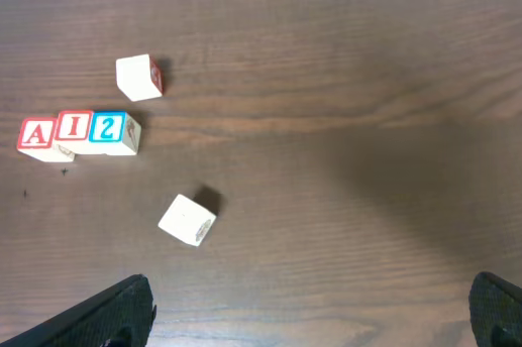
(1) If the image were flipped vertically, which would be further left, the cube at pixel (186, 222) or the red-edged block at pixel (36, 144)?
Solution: The red-edged block
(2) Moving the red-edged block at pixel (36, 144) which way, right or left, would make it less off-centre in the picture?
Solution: Right
